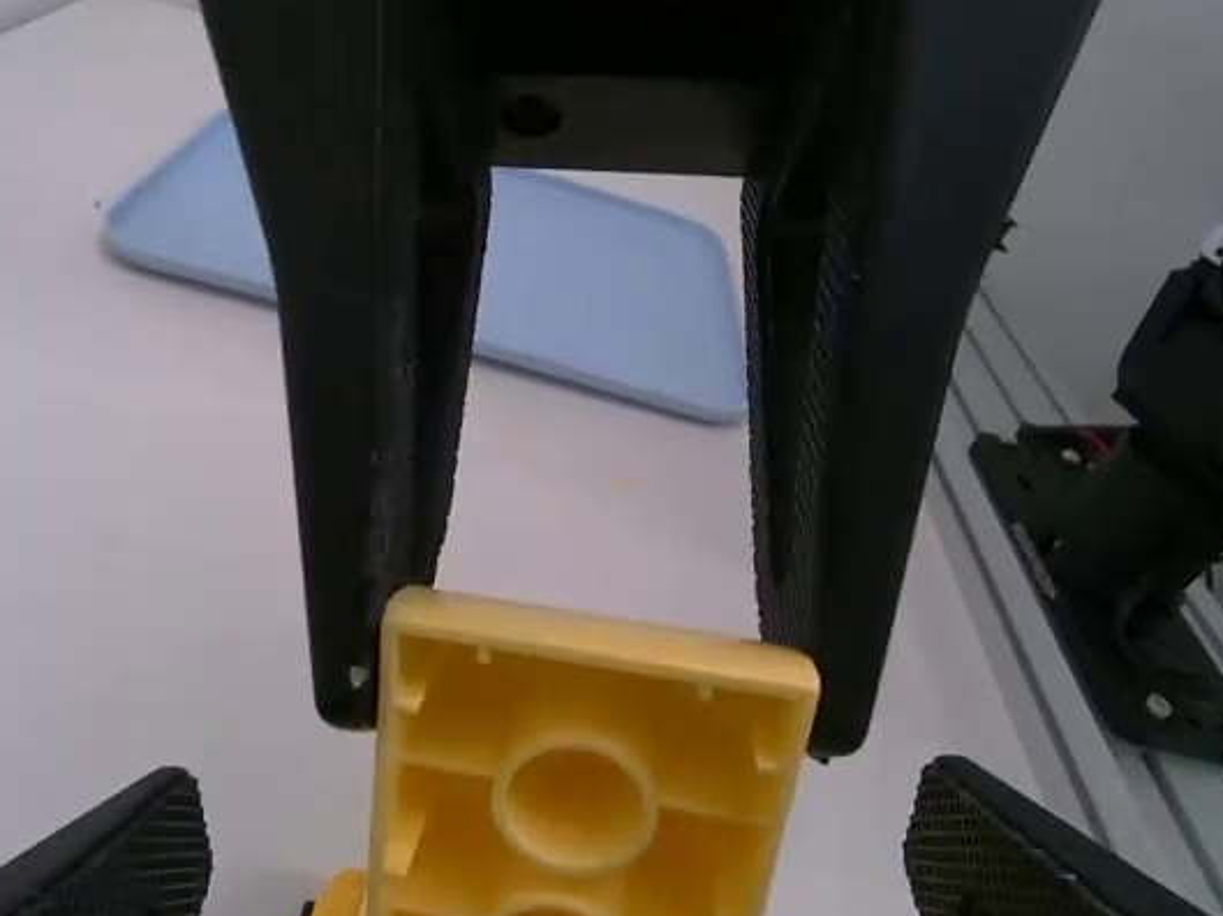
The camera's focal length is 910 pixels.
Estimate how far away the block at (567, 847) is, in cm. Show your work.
Real span ≈ 3.2 cm
Endpoints: (375, 801), (766, 896)
Apparent span = √((766 − 375)² + (896 − 801)²) = 402 px
Distance from the camera = focal length × real span / apparent span = 910 × 3.2 / 402 = 7.2 cm
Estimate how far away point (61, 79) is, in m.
0.635
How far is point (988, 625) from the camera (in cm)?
44.9
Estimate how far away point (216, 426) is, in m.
0.407
